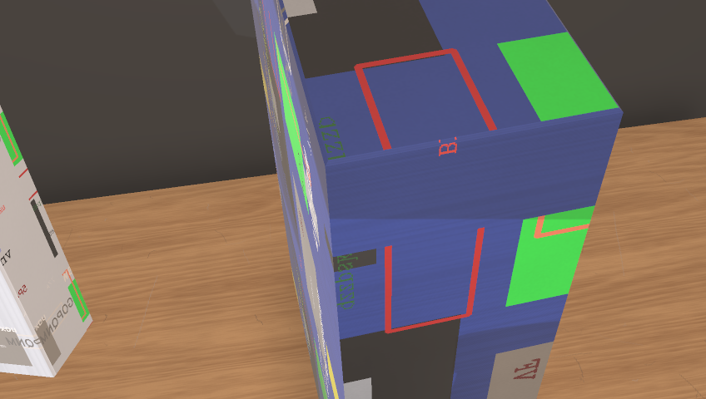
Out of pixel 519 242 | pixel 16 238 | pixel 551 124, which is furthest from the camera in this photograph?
pixel 16 238

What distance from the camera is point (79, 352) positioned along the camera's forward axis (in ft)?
1.501

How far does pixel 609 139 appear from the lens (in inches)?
6.19

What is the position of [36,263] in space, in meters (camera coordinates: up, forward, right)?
(-0.019, 0.236, -0.096)

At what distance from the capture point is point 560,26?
170 mm

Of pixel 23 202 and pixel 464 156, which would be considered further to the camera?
pixel 23 202

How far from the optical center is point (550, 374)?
43.8 cm

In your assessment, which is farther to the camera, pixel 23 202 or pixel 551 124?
pixel 23 202

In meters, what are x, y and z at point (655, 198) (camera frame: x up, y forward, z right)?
(0.001, 0.522, 0.202)

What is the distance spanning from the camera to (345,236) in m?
0.162

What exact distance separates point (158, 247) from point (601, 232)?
0.940ft

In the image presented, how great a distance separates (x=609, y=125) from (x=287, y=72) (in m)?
0.081

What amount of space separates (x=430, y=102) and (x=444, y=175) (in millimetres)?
15

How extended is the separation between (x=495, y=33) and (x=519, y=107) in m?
0.024

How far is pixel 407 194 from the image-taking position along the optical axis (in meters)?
0.156

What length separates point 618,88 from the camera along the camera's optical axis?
0.557m

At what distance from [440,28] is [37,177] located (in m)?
0.434

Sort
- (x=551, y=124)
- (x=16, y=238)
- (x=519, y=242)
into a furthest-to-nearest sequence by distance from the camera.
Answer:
(x=16, y=238) → (x=519, y=242) → (x=551, y=124)

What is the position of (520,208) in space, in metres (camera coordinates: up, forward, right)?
(-0.002, 0.168, 0.036)

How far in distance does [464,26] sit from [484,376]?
0.103 meters

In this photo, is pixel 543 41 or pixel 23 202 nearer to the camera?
pixel 543 41

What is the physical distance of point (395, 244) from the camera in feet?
0.549

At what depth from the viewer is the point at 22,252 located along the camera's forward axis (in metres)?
0.230
